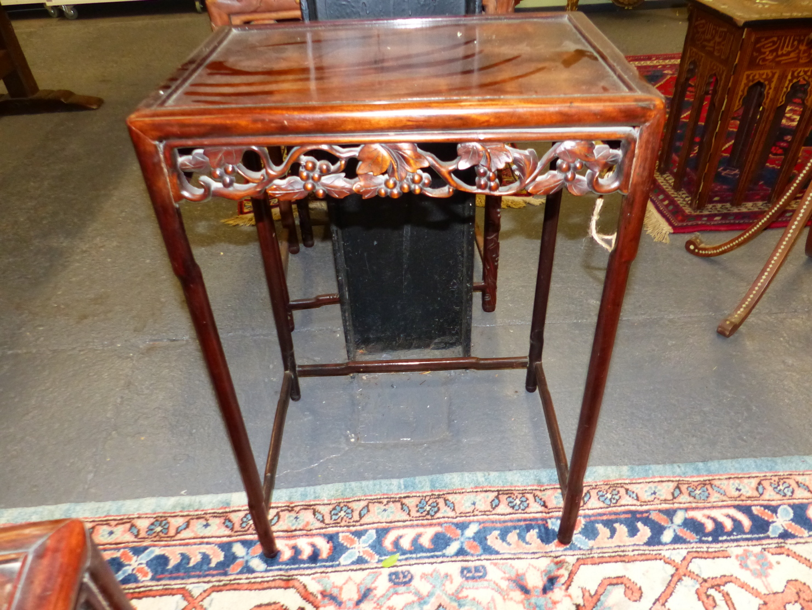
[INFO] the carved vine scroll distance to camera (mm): 721
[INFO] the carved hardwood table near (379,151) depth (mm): 711
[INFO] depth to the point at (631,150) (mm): 702
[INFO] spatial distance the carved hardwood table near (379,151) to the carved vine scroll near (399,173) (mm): 26
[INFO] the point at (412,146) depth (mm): 710
